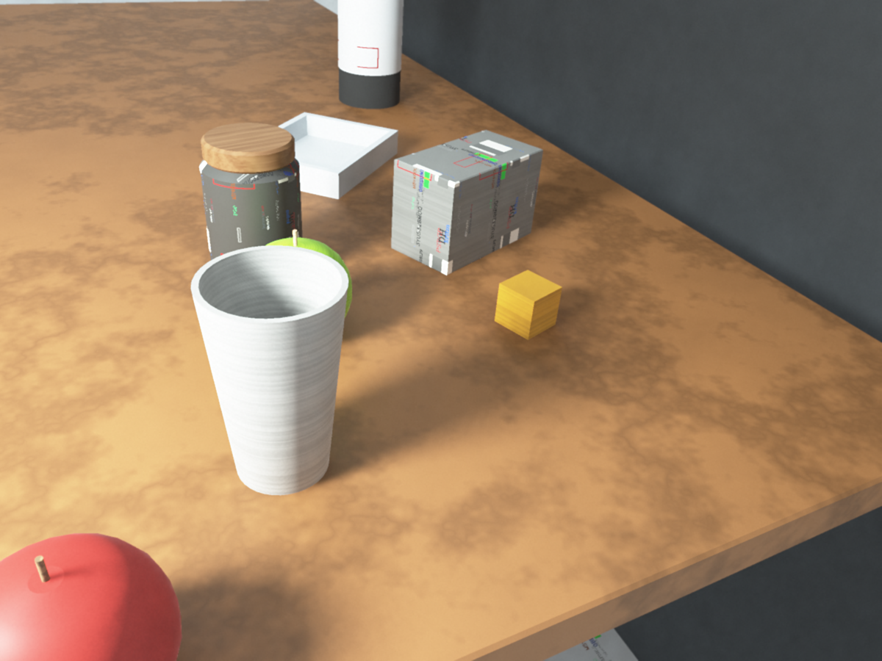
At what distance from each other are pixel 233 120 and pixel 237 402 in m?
0.582

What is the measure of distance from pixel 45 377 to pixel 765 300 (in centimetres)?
50.4

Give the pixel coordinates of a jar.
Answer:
(250, 186)

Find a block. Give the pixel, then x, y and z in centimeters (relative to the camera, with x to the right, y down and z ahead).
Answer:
[528, 304], at (5.8, -1.7, 48.9)

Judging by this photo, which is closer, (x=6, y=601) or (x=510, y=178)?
(x=6, y=601)

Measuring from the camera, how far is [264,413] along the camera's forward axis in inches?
13.10

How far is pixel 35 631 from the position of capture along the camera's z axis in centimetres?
22.8

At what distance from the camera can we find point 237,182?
48.1cm

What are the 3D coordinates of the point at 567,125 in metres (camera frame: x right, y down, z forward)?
(0.161, -0.260, 0.935)

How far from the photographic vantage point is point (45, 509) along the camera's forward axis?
0.352 metres

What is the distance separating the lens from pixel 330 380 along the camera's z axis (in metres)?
0.344

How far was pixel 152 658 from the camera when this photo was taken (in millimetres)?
246

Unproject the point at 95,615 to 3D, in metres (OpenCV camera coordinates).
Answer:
(-0.110, 0.091, 0.236)

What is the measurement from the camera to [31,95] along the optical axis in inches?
33.52

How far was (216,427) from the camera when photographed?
40.8 cm

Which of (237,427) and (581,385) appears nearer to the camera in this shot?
(237,427)

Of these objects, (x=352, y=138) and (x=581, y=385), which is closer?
(x=581, y=385)

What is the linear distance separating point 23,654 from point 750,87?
69.4 centimetres

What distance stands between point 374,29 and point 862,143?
0.524m
